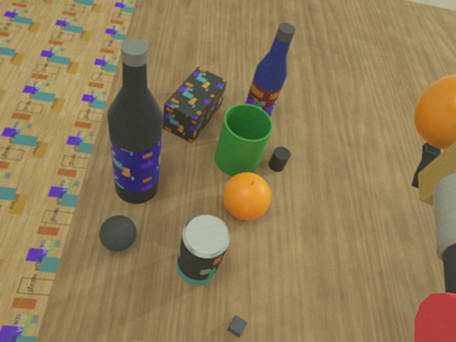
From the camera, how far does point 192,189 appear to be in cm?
69.4

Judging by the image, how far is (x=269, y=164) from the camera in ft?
2.470

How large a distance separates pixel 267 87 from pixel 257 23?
0.413 metres

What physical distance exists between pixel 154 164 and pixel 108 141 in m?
0.181

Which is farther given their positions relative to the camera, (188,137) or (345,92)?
(345,92)

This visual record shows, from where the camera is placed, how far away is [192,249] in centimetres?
49.9

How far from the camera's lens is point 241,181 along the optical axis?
24.97 inches

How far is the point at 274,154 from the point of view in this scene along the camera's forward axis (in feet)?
2.379

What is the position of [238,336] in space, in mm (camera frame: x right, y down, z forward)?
(15, 245, 557)

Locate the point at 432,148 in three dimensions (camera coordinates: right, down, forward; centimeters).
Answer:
(23.9, -2.6, 44.0)

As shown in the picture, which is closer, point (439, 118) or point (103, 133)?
point (439, 118)

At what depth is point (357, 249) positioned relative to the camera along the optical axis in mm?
687

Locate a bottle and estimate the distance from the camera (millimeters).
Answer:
(271,71), 686 millimeters

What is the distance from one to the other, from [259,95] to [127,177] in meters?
0.303

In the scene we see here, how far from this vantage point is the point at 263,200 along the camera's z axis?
0.631 metres

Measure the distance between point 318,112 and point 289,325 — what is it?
48.8cm

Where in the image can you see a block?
(237, 325)

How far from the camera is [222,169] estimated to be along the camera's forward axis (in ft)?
2.374

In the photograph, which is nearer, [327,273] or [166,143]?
[327,273]
